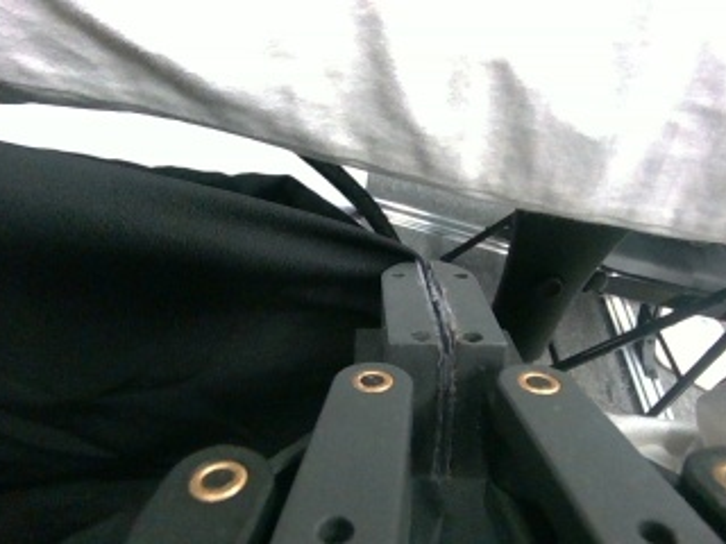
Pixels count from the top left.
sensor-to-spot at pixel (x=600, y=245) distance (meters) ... 0.383
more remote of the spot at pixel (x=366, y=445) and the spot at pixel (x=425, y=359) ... spot at pixel (x=425, y=359)
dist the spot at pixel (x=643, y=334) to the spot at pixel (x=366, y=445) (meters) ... 0.894
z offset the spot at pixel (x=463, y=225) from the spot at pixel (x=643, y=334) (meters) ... 0.606
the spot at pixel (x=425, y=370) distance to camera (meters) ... 0.086
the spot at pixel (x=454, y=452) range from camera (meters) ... 0.088
